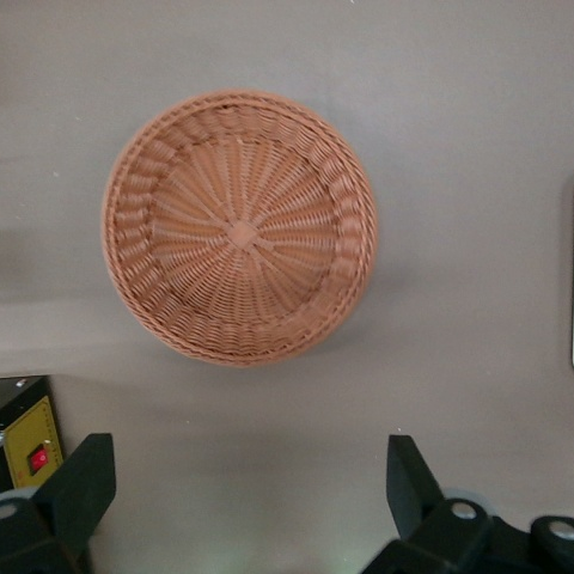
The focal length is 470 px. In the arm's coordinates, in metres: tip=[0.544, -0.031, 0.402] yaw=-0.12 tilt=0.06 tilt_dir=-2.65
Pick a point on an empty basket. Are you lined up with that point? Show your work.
Empty basket: pixel (240, 229)
Where the gripper would land: (291, 272)
Error right in the picture: about -0.058 m
Error up in the picture: about 0.050 m
Picture right, in the arm's axes = (cos(yaw), sin(yaw)) = (cos(-0.12), sin(-0.12)) = (0.993, -0.120)
Picture up, in the arm's axes = (-sin(yaw), cos(yaw)) = (0.120, 0.993)
Move = error right * picture right + error up * picture up = -0.058 * (0.993, -0.120) + 0.050 * (0.120, 0.993) = (-0.052, 0.057) m
Goal = tip + move = (0.544, -0.031) + (-0.052, 0.057) = (0.492, 0.026) m
Length of the move = sqrt((-0.052)^2 + 0.057^2) = 0.077 m
Lined up (within 0.02 m)? 0.077 >= 0.02, so no
